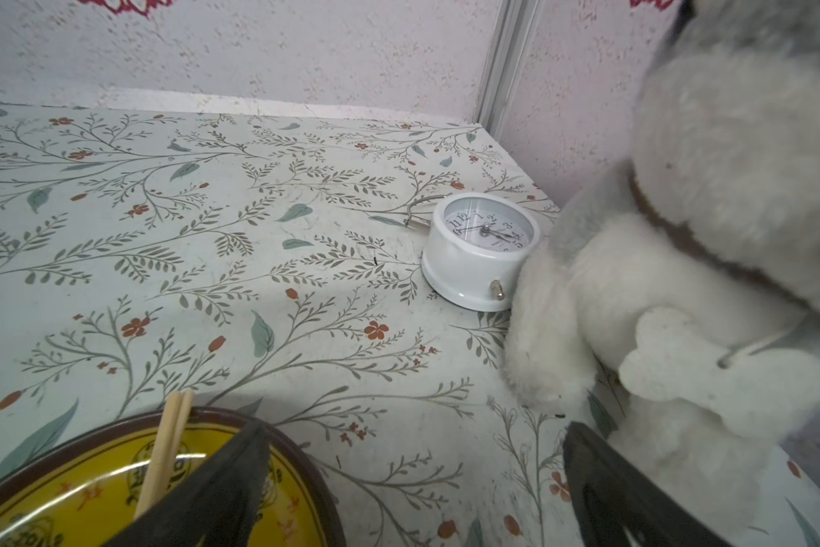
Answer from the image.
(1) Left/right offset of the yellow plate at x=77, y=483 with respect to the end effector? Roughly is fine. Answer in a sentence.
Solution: I'd say 136 millimeters left.
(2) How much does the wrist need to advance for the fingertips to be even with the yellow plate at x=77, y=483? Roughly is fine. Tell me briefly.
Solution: 9 millimeters.
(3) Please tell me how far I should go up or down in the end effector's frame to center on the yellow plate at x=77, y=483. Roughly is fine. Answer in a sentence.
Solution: Shift 38 millimeters down to line up.
